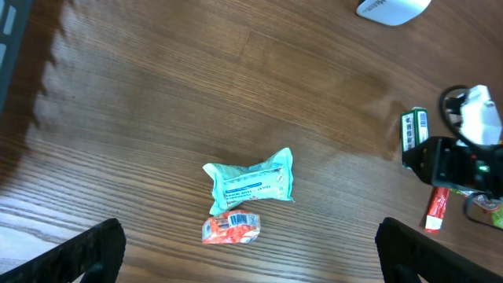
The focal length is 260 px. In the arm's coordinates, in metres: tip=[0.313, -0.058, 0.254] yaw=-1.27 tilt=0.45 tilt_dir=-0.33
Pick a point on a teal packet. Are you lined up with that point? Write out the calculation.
Teal packet: at (261, 181)
Where the gripper would land: (198, 148)
Offset right in the picture ≈ 0.076 m
Offset up in the picture ≈ -0.040 m
Picture right, in the arm's axes = (cos(yaw), sin(yaw)) = (cos(-1.27), sin(-1.27)) = (0.296, -0.955)
Picture up, in the arm's axes = (-sin(yaw), cos(yaw)) = (0.955, 0.296)
Move = offset right · picture right + offset up · picture up = 0.076 · (0.296, -0.955) + (-0.040) · (0.955, 0.296) = (-0.016, -0.084) m
New position = tip + move = (0.313, -0.058) + (-0.016, -0.084) = (0.297, -0.142) m
Distance to move = √((-0.016)² + (-0.084)²) = 0.086 m
Lined up (within 0.02 m)? 0.086 ≥ 0.02, so no
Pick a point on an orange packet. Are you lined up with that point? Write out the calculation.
Orange packet: at (233, 227)
Where the gripper would land: (198, 148)
Offset right in the picture ≈ 0.038 m
Offset up in the picture ≈ -0.099 m
Picture right, in the arm's axes = (cos(yaw), sin(yaw)) = (cos(-1.27), sin(-1.27)) = (0.296, -0.955)
Picture up, in the arm's axes = (-sin(yaw), cos(yaw)) = (0.955, 0.296)
Move = offset right · picture right + offset up · picture up = 0.038 · (0.296, -0.955) + (-0.099) · (0.955, 0.296) = (-0.083, -0.066) m
New position = tip + move = (0.313, -0.058) + (-0.083, -0.066) = (0.230, -0.124) m
Distance to move = √((-0.083)² + (-0.066)²) = 0.106 m
Lined up (within 0.02 m)? 0.106 ≥ 0.02, so no
